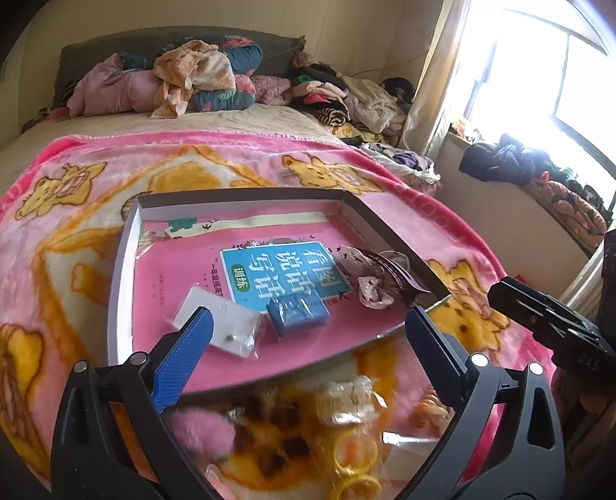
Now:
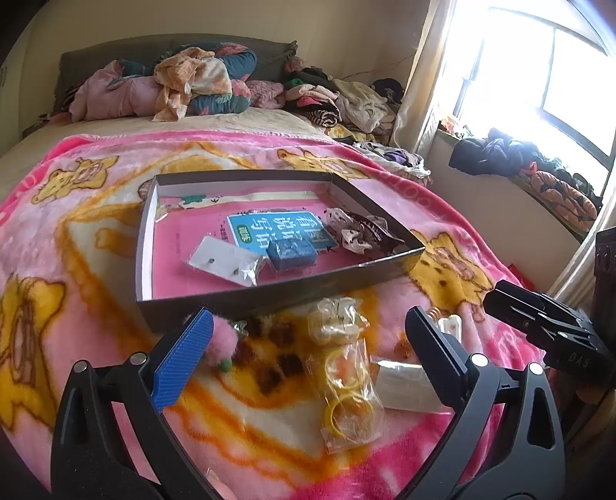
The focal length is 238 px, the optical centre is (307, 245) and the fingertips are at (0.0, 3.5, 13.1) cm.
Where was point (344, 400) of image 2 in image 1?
[352, 485]
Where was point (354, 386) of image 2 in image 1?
[363, 469]
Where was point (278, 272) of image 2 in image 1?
[281, 338]
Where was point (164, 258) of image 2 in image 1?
[145, 311]
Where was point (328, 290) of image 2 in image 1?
[341, 361]
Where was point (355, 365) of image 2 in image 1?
[366, 449]
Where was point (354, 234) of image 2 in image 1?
[373, 284]
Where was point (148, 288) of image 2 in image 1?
[126, 352]
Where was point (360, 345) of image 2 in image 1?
[374, 427]
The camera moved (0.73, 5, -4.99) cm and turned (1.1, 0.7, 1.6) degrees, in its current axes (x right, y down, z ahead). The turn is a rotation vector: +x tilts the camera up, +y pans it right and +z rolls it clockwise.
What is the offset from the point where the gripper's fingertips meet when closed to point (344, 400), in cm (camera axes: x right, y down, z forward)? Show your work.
Same point in image 1: (352, 485)
Lens distortion: too large to triangulate
Depth by eye ~ 14.1 cm
Right of the camera ~ 2.6 cm
Down from the camera ~ 11.1 cm
Offset = (right, down, depth) - fingertips = (2.6, 11.1, 14.1) - (0.0, 3.5, 13.1) = (2.6, 7.6, 1.0) cm
Would the fingertips close on that exact spot? no
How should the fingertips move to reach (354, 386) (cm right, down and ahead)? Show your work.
Same point in image 1: (363, 469)
Lens distortion: too large to triangulate
Depth by eye ~ 15.0 cm
Right of the camera ~ 3.4 cm
Down from the camera ~ 10.4 cm
Offset = (right, down, depth) - fingertips = (3.4, 10.4, 15.0) - (0.0, 3.5, 13.1) = (3.4, 6.9, 1.9) cm
Would the fingertips close on that exact spot? no
